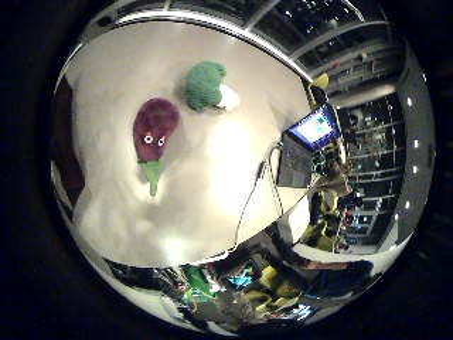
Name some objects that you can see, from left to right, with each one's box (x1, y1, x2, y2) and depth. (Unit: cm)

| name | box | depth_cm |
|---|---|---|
| purple eggplant plush toy | [133, 98, 180, 196] | 15.9 |
| green broccoli plush toy | [185, 61, 226, 110] | 21.7 |
| black laptop | [276, 103, 340, 188] | 45.0 |
| yellow chair | [307, 72, 328, 109] | 147.9 |

